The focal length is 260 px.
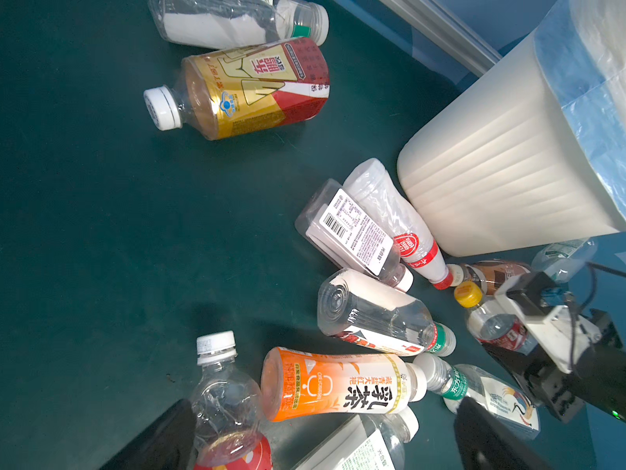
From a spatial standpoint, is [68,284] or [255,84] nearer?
[68,284]

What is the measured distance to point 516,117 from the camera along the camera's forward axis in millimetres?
258

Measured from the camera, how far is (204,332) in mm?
246

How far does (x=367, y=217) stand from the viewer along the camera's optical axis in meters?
0.309

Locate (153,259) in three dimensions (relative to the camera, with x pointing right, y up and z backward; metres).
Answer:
(-0.144, -0.022, -0.243)

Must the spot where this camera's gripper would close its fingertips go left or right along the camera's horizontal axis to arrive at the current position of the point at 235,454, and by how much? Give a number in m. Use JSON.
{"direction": "left", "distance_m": 0.061}

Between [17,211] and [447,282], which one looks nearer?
[17,211]

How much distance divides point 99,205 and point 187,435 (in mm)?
222

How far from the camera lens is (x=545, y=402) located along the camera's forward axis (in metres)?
0.244

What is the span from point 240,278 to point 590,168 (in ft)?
1.112

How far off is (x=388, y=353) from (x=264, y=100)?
0.922 feet

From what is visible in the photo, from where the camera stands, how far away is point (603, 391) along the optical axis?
0.705ft

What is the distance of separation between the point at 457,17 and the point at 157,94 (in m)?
0.456

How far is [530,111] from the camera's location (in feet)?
0.810

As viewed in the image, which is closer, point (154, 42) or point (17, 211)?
point (17, 211)

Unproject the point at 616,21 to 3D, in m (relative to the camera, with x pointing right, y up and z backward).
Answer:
(0.216, 0.141, -0.191)

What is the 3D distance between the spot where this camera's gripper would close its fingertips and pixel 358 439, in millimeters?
217

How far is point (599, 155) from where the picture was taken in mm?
216

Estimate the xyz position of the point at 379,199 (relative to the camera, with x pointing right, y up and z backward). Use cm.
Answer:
(7.9, 3.7, -31.0)

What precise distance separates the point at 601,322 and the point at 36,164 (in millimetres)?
530

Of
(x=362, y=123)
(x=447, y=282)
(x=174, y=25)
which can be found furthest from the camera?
(x=362, y=123)

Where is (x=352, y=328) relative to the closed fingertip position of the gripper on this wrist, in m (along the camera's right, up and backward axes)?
(0.035, -0.025, -0.153)

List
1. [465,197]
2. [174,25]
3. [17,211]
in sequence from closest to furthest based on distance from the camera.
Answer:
[17,211] → [174,25] → [465,197]

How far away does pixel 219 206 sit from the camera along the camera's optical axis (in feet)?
0.920

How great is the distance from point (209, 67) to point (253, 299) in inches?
7.95

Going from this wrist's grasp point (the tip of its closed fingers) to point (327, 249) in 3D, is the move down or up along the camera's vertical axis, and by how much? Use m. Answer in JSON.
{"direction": "up", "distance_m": 0.041}

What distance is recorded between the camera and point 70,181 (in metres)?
0.232
